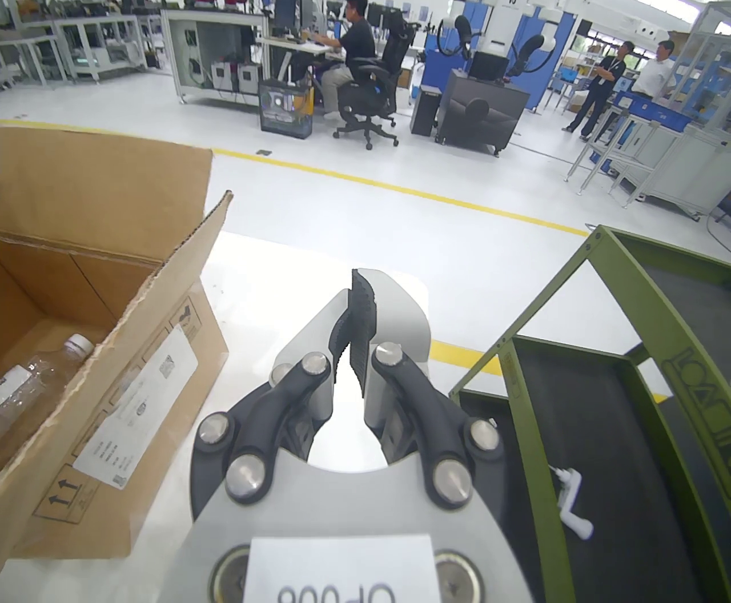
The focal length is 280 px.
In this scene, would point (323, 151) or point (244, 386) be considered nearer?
point (244, 386)

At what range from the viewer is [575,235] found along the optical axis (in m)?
2.045

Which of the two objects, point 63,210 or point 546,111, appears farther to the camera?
point 546,111

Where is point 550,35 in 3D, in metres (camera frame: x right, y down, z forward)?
(1.981, -2.601, 2.469)

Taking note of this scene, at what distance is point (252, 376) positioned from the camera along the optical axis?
1.230 feet

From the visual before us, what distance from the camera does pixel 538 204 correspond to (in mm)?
2335

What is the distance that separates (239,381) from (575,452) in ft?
2.165

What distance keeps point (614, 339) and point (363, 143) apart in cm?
259.7

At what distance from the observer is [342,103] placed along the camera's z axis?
2.602 meters

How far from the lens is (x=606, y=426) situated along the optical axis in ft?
1.875

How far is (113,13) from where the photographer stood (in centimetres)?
330.7

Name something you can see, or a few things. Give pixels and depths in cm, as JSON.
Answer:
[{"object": "green cart", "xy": [571, 297], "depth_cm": 154.1}]

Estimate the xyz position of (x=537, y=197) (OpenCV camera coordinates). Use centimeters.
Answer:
(168.2, -88.3, 243.1)

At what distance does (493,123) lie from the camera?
2.792 metres

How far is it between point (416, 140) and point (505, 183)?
43.89 inches

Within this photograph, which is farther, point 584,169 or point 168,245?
point 584,169

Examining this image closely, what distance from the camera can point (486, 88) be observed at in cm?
263.6

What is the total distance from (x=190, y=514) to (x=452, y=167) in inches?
116.80
